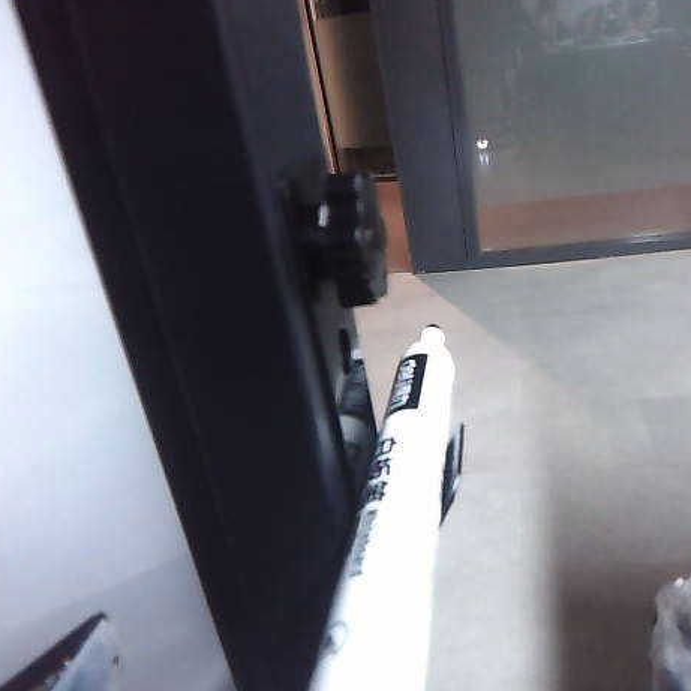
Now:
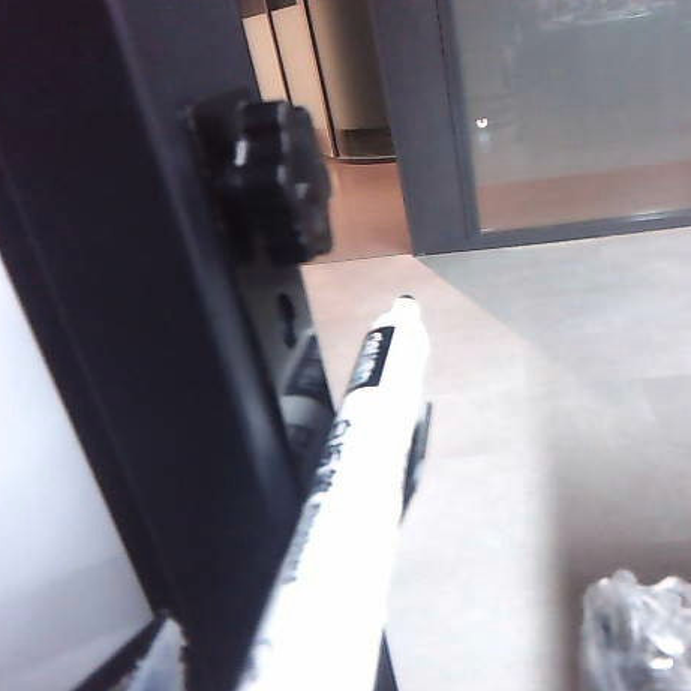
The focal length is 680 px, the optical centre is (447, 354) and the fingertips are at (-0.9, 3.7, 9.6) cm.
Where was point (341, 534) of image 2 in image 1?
[394, 538]
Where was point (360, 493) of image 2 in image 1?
[407, 502]
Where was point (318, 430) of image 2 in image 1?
[364, 448]
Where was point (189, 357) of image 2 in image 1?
[274, 383]
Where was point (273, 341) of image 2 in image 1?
[336, 369]
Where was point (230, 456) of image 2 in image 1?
[302, 469]
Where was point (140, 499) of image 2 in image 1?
[222, 504]
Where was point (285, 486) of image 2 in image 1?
[343, 496]
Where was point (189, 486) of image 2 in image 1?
[266, 494]
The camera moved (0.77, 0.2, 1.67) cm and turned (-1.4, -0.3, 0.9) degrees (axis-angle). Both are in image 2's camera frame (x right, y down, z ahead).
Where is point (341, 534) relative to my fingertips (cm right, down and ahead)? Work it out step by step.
Same point in image 1: (394, 538)
Lens distortion: small
With the camera's turn undone = (394, 538) rotated by (1.4, 0.3, -0.9) degrees = (401, 521)
Disparity in x = 401 − 341 = 60 px
Pixels from centre = 401 − 447 = -46 px
Depth = (focal length × move right − pixels from centre × move ahead) / disparity = (680 × 0.77 − (-46) × 1.67) / 60 = (523.6 − (-76.82)) / 60 = 600.42 / 60 = 10.0 cm
Right of the camera = (x − centre x) × depth / focal length = (341 − 447) × 10.0 / 680 = -1.6 cm
Down from the camera = (y − centre y) × depth / focal length = (534 − 354) × 10.0 / 680 = 2.6 cm
From the fingertips = (right, down, depth) − fingertips = (-1.6, 2.6, 10.0) − (-0.9, 3.7, 9.6) = (-0.7, -1.1, 0.4) cm
If I closed now, would that point be between the fingertips? maybe
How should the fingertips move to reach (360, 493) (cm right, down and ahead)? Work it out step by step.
Same point in image 1: (407, 502)
Lens distortion: small
With the camera's turn undone = (407, 502) rotated by (1.4, 0.3, -0.9) degrees = (413, 485)
Disparity in x = 413 − 360 = 53 px
Pixels from centre = 413 − 447 = -34 px
Depth = (focal length × move right − pixels from centre × move ahead) / disparity = (680 × 0.77 − (-34) × 1.67) / 53 = (523.6 − (-56.78)) / 53 = 580.38 / 53 = 11.0 cm
Right of the camera = (x − centre x) × depth / focal length = (360 − 447) × 11.0 / 680 = -1.4 cm
Down from the camera = (y − centre y) × depth / focal length = (493 − 354) × 11.0 / 680 = 2.2 cm
From the fingertips = (right, down, depth) − fingertips = (-1.4, 2.2, 11.0) − (-0.9, 3.7, 9.6) = (-0.5, -1.5, 1.4) cm
If I closed now, would that point be between the fingertips? no
